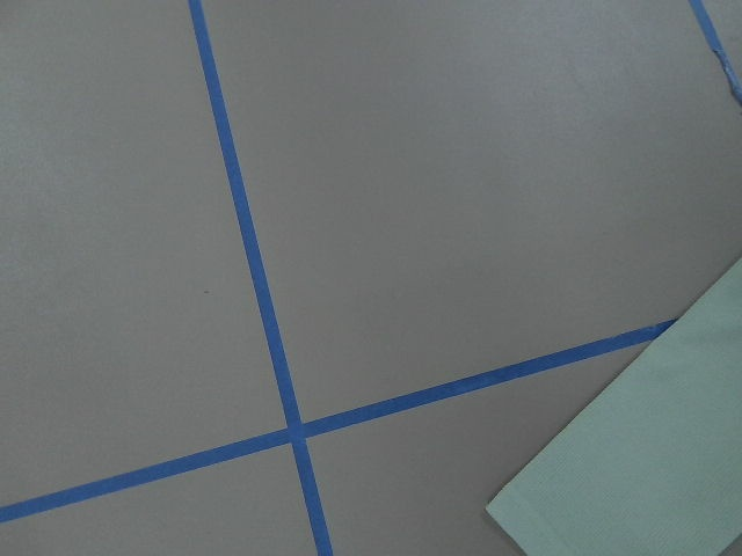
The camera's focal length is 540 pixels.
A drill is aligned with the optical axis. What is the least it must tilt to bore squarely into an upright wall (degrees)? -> 79°.
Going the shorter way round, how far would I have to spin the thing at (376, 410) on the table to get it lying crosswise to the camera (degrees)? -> 15°.
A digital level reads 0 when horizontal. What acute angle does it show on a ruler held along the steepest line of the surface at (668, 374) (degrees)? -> 0°.
